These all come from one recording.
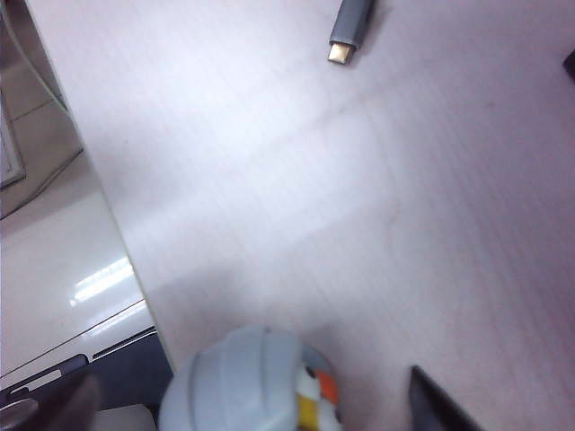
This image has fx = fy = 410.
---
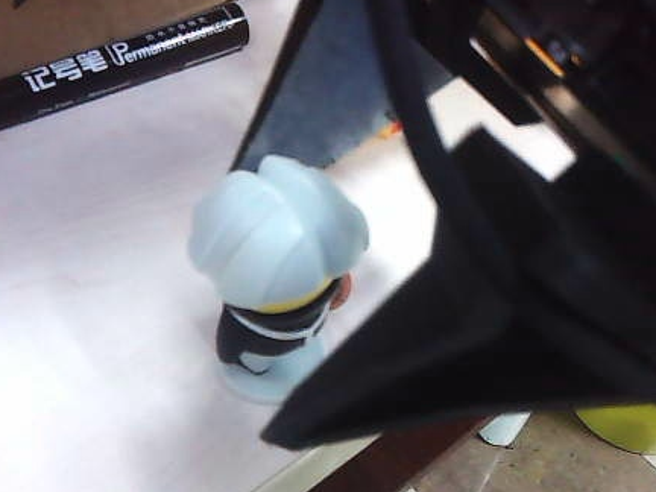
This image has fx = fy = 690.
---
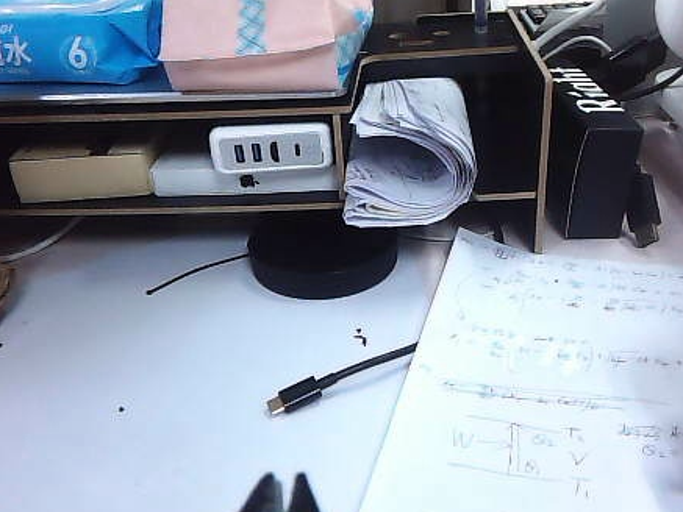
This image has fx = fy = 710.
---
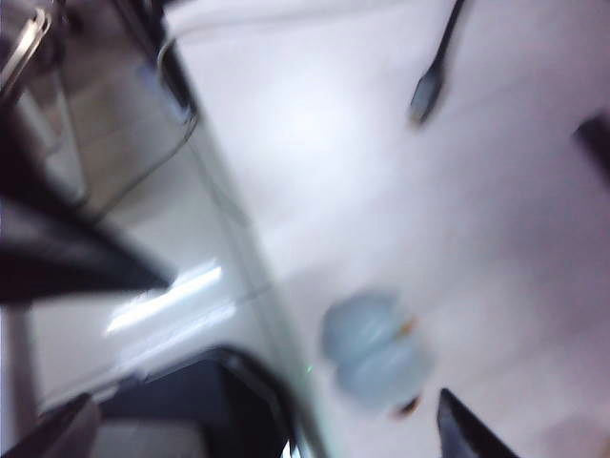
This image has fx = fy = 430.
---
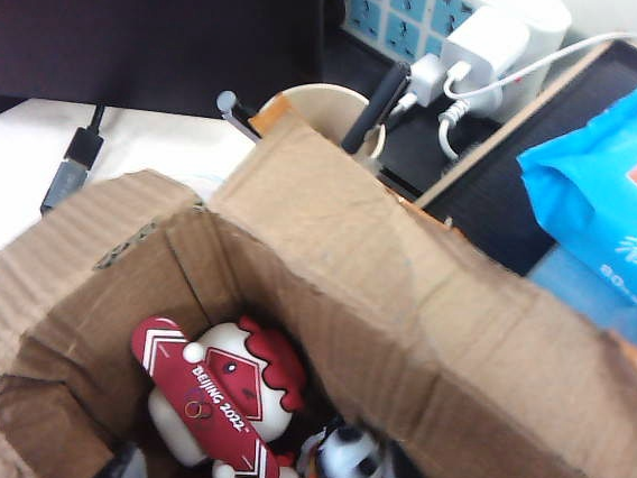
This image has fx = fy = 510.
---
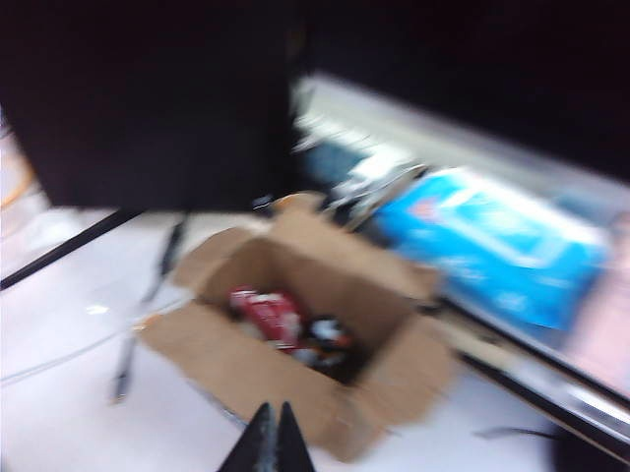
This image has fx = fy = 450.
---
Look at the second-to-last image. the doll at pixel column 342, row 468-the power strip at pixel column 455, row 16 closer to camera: the doll
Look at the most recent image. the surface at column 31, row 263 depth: 63.5 centimeters
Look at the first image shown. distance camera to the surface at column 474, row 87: 15.2 centimeters
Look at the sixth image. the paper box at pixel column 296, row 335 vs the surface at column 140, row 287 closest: the paper box at pixel column 296, row 335
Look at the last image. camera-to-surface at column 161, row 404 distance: 48.8 centimeters
